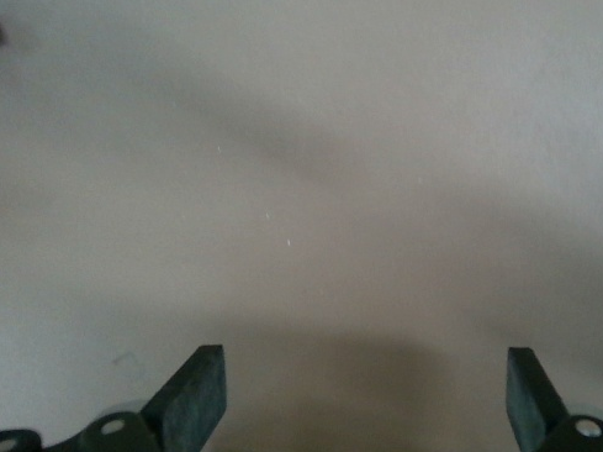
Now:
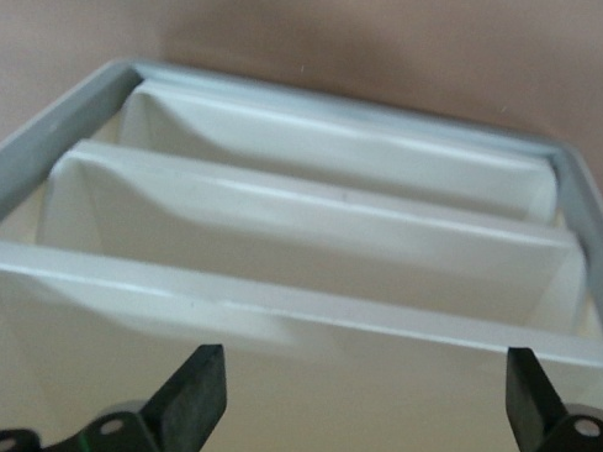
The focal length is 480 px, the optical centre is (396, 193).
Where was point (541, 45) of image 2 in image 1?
[468, 429]
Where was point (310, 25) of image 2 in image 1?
[318, 429]
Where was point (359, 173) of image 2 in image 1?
out of view
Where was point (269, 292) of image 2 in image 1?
out of view
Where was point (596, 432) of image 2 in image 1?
on the gripper
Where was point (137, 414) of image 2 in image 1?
on the gripper
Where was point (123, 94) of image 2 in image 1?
out of view
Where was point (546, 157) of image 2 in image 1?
out of view
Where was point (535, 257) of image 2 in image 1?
out of view
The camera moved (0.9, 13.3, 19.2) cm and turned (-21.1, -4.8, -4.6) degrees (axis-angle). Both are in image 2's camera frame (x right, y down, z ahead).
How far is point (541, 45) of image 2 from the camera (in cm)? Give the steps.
Same point in image 1: (468, 429)
Lens distortion: small
With the camera's turn undone = (468, 429) rotated by (21.1, 4.8, 4.6) degrees = (490, 243)
Parallax in y = 243 - 45 = 198 px
Pixels from centre = 243 - 193 = 50 px
Depth = (focal length * move down - pixels from centre * move ahead) / parallax = (480 * 13.3 - 50 * 19.2) / 198 = (6384 - 960) / 198 = 5424 / 198 = 27.4 cm
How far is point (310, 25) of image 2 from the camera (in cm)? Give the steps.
Same point in image 1: (318, 429)
Lens distortion: small
With the camera's turn undone = (318, 429) rotated by (21.1, 4.8, 4.6) degrees = (355, 230)
Parallax in y = 230 - 25 = 205 px
Pixels from centre = 230 - 193 = 37 px
Depth = (focal length * move down - pixels from centre * move ahead) / parallax = (480 * 13.3 - 37 * 19.2) / 205 = (6384 - 710.4) / 205 = 5673.6 / 205 = 27.7 cm
